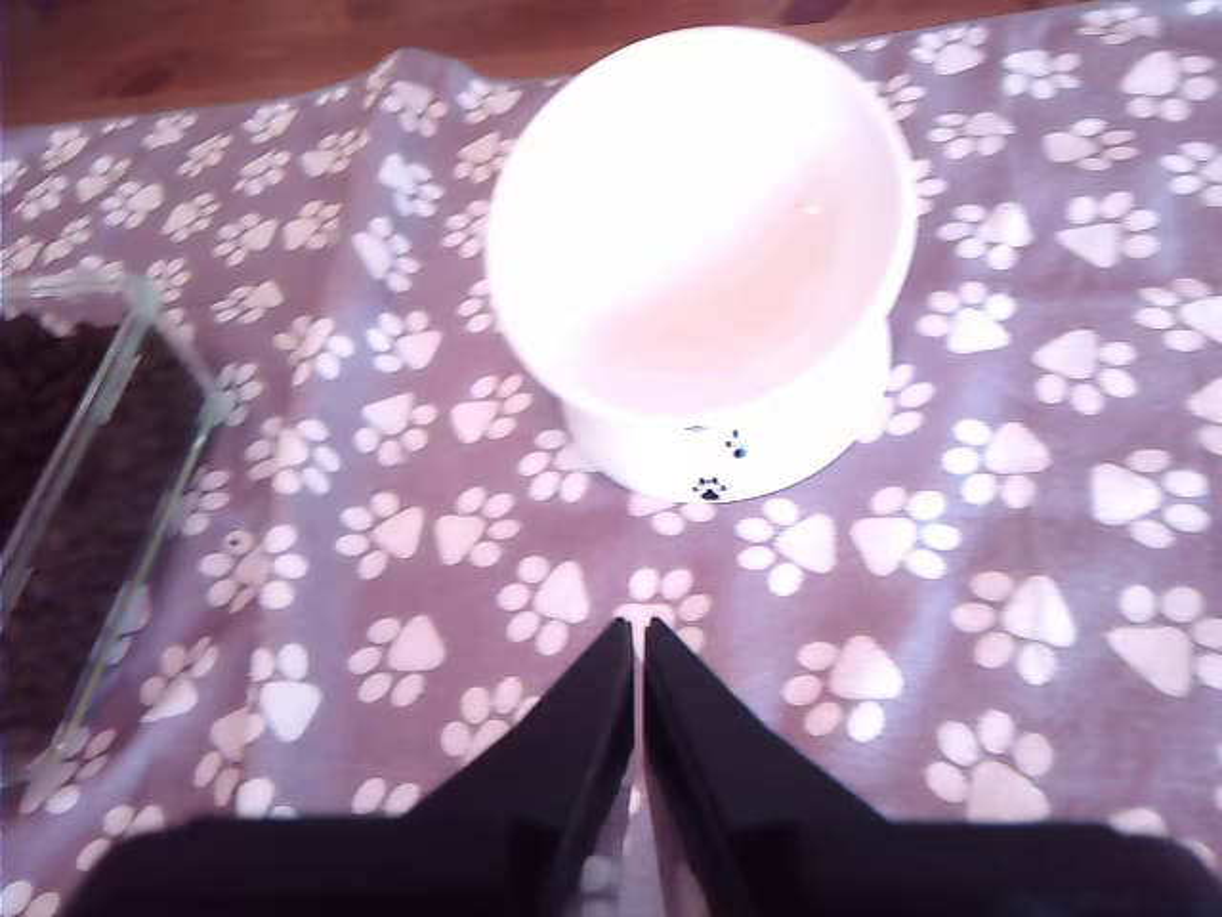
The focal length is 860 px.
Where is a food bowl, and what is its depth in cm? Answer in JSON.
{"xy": [701, 220], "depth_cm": 29.8}
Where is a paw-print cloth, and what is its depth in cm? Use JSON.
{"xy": [974, 616], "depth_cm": 25.2}
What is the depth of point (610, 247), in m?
0.30
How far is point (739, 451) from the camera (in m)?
0.28
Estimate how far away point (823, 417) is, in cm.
28.1
